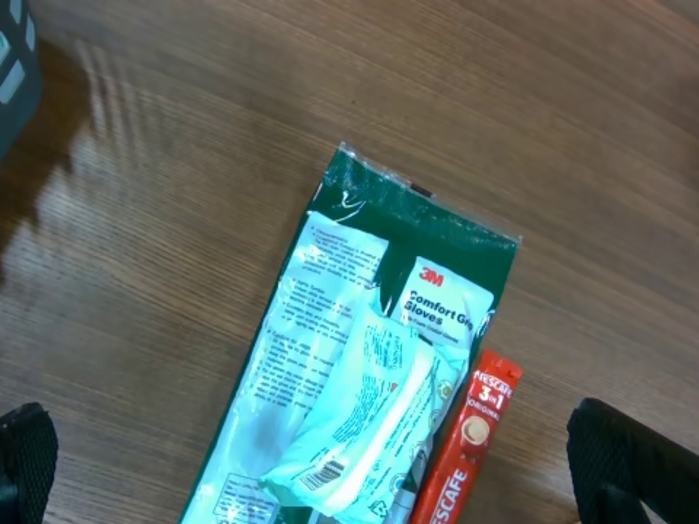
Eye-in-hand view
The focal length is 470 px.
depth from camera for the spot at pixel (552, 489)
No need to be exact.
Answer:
32 cm.
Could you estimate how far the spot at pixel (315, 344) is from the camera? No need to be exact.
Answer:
28 cm.
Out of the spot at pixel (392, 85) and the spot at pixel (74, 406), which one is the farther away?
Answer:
The spot at pixel (392, 85).
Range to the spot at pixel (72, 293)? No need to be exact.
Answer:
26 cm.
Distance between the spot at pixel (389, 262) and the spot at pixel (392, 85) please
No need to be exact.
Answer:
13 cm.
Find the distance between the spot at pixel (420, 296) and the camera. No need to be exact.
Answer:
30 cm.
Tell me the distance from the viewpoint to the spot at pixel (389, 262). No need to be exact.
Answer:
29 cm.
